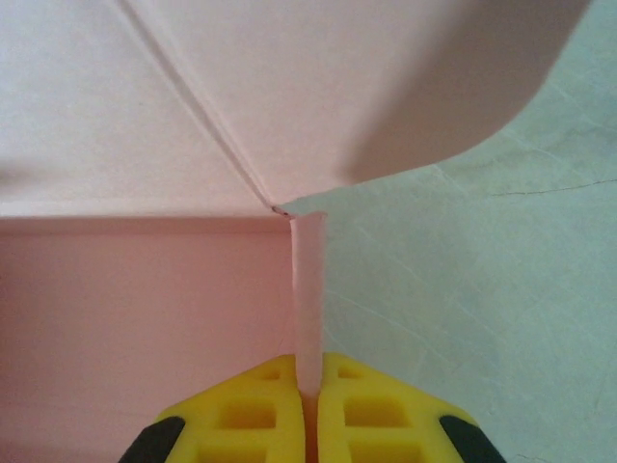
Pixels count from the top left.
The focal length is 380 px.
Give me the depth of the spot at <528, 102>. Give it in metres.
0.126
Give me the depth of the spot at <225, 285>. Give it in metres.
0.128
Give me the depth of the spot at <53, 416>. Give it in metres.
0.147
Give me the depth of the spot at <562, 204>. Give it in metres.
0.124
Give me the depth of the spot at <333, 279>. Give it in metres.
0.148
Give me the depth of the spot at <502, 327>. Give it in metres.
0.130
